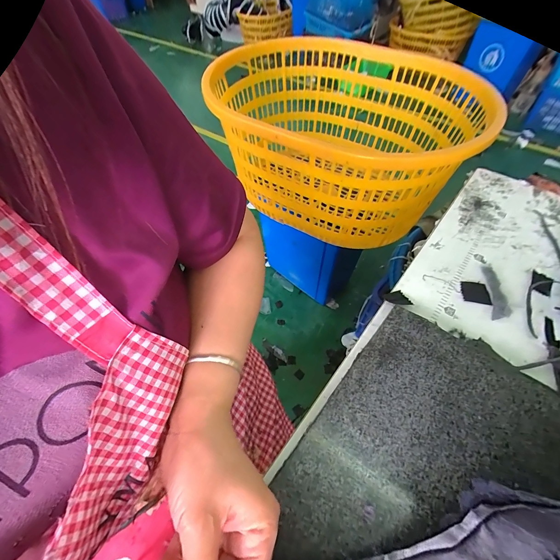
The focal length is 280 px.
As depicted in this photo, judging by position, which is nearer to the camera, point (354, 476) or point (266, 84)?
point (354, 476)

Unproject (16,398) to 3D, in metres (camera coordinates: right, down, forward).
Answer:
(-0.147, 0.066, 0.157)

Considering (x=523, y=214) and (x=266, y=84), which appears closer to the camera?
(x=523, y=214)

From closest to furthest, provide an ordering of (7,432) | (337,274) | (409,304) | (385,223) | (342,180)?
1. (7,432)
2. (409,304)
3. (342,180)
4. (385,223)
5. (337,274)

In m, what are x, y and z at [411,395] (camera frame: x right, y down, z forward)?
(0.122, 0.107, 0.261)

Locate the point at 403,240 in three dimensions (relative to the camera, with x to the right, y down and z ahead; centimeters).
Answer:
(38.7, -12.3, 88.2)

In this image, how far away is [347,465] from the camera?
0.233 metres

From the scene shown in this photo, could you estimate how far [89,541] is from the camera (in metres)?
0.173

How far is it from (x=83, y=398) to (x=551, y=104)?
2.830 m

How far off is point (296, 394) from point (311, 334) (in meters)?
0.230

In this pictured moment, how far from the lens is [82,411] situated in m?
0.167

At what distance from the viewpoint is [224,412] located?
0.215 m

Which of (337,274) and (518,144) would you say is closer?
(337,274)

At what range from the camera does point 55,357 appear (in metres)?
0.163

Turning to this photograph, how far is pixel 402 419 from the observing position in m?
0.250

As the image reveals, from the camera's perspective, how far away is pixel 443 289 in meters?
0.347

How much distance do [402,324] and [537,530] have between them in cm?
17.5

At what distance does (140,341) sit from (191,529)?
0.115m

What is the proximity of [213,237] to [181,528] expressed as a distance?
0.198 m

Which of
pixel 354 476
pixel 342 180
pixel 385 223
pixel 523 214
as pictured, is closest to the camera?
pixel 354 476

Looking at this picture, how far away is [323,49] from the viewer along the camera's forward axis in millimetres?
838

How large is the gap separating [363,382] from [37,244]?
265 millimetres

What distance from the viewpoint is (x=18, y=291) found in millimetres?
136
